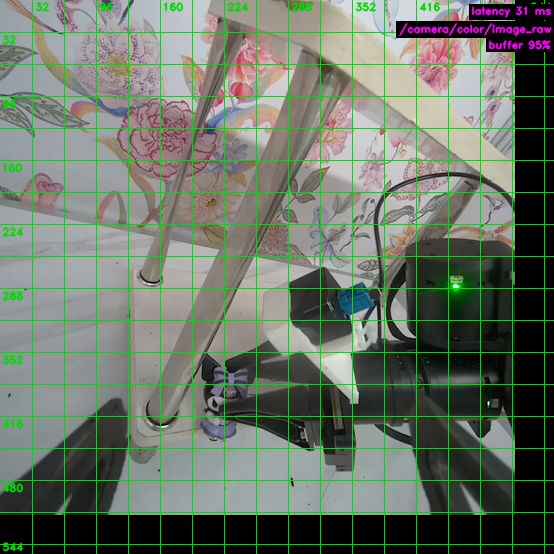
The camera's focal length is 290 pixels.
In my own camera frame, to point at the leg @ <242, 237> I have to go up.
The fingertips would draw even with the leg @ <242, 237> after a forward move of 8.5 cm.
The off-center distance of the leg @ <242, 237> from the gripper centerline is 1.3 cm to the left.
